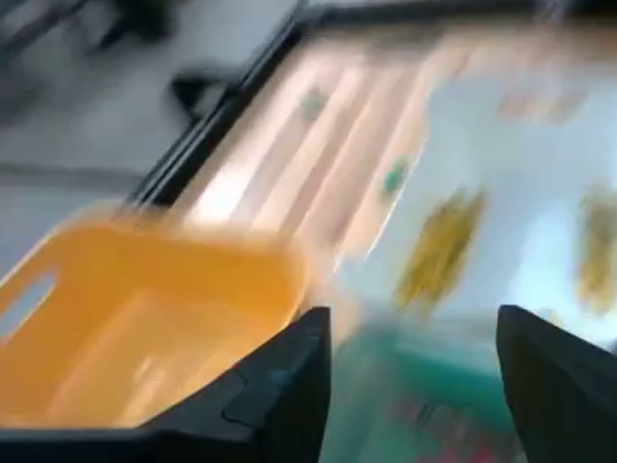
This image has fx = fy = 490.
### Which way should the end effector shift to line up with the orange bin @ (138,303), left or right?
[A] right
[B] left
[B] left

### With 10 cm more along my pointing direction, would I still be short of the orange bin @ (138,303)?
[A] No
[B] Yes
[B] Yes

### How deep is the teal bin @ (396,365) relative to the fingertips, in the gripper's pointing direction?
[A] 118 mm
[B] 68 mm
[A] 118 mm

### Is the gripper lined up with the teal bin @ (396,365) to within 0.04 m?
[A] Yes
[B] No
[B] No

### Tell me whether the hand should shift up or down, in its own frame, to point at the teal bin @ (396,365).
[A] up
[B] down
[B] down

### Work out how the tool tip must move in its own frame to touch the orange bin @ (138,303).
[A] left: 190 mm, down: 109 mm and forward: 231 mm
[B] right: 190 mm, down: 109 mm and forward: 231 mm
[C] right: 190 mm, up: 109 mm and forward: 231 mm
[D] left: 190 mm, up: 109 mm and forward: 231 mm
[A] left: 190 mm, down: 109 mm and forward: 231 mm

